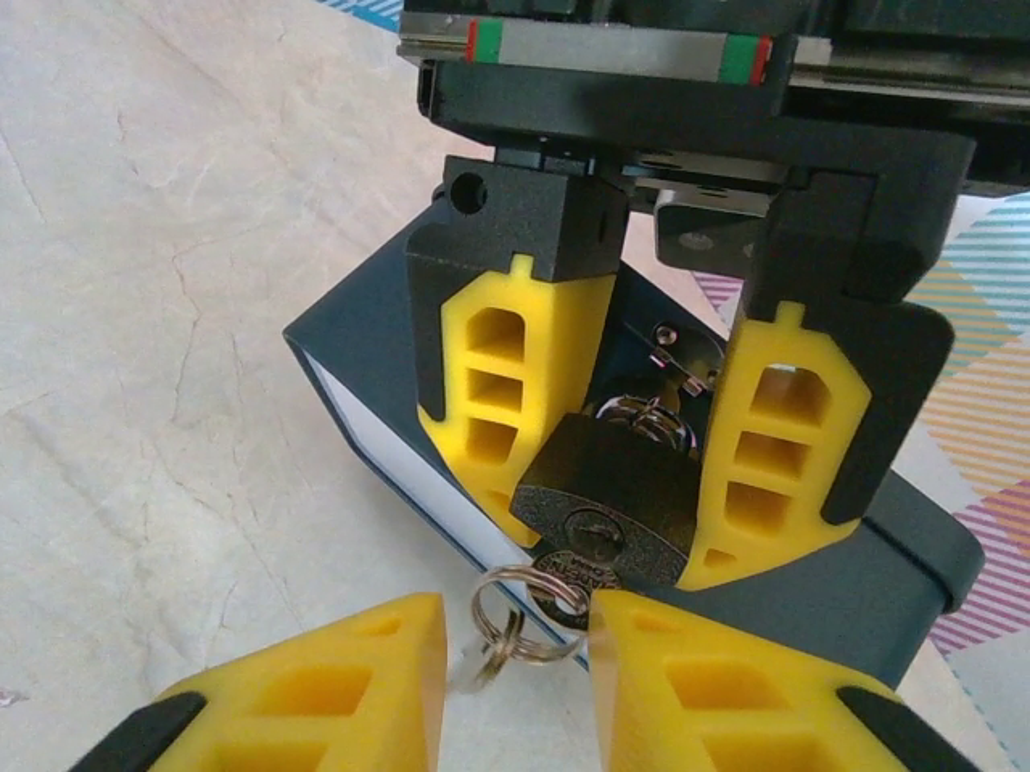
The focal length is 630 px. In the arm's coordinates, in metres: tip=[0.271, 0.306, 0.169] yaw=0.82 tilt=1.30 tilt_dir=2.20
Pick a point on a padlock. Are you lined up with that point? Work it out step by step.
Padlock: at (620, 491)
Where the gripper would land if lowered straight down: below the picture
Error right in the picture ≈ 0.017 m
Error up in the picture ≈ 0.026 m
Picture right, in the arm's axes = (cos(yaw), sin(yaw)) = (cos(0.82), sin(0.82)) = (0.682, 0.731)
Picture up, in the arm's axes = (-sin(yaw), cos(yaw)) = (-0.731, 0.682)
Move = error right · picture right + error up · picture up = 0.017 · (0.682, 0.731) + 0.026 · (-0.731, 0.682) = (-0.007, 0.030) m
Goal = tip + move = (0.271, 0.306) + (-0.007, 0.030) = (0.264, 0.336) m
Length of the move = √((-0.007)² + 0.030²) = 0.031 m
Lined up (within 0.02 m)? 0.031 ≥ 0.02, so no
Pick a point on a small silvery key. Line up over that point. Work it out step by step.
Small silvery key: at (580, 576)
Where the gripper would land if lowered straight down: below the picture
Error right in the picture ≈ 0.025 m
Error up in the picture ≈ 0.022 m
Picture right, in the arm's axes = (cos(yaw), sin(yaw)) = (cos(0.82), sin(0.82)) = (0.682, 0.731)
Picture up, in the arm's axes = (-sin(yaw), cos(yaw)) = (-0.731, 0.682)
Move = error right · picture right + error up · picture up = 0.025 · (0.682, 0.731) + 0.022 · (-0.731, 0.682) = (0.001, 0.033) m
Goal = tip + move = (0.271, 0.306) + (0.001, 0.033) = (0.272, 0.339) m
Length of the move = √(0.001² + 0.033²) = 0.033 m
Lined up to begin with (within 0.02 m)? 0.033 ≥ 0.02, so no
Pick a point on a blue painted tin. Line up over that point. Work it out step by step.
Blue painted tin: at (367, 362)
Where the gripper would land if lowered straight down: below the picture
Error right in the picture ≈ -0.021 m
Error up in the picture ≈ 0.077 m
Picture right, in the arm's axes = (cos(yaw), sin(yaw)) = (cos(0.82), sin(0.82)) = (0.682, 0.731)
Picture up, in the arm's axes = (-sin(yaw), cos(yaw)) = (-0.731, 0.682)
Move = error right · picture right + error up · picture up = -0.021 · (0.682, 0.731) + 0.077 · (-0.731, 0.682) = (-0.071, 0.037) m
Goal = tip + move = (0.271, 0.306) + (-0.071, 0.037) = (0.200, 0.343) m
Length of the move = √((-0.071)² + 0.037²) = 0.080 m
Lined up to begin with (within 0.02 m)? 0.080 ≥ 0.02, so no
